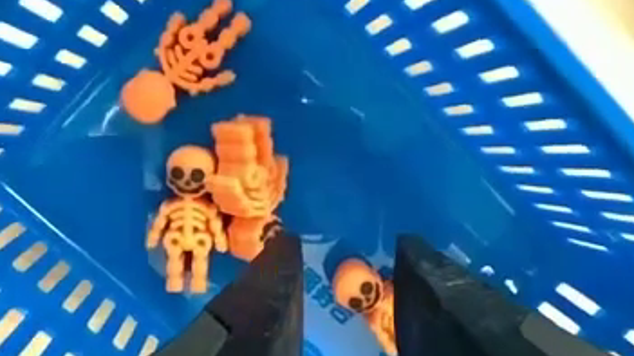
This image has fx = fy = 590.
Query: What distance is point [259, 270] from the camera at?
Result: ~8.9 centimeters
Query: What is the distance between the camera and point [42, 64]?
Result: ~11.9 centimeters
Query: From where this photo was taken, how far away is point [114, 340]?
Result: ~13.6 centimeters
Query: Tell me the distance from the viewpoint to point [465, 228].
Result: ~16.2 centimeters
Query: What's the distance from my viewpoint to point [80, 143]?
Result: ~14.3 centimeters
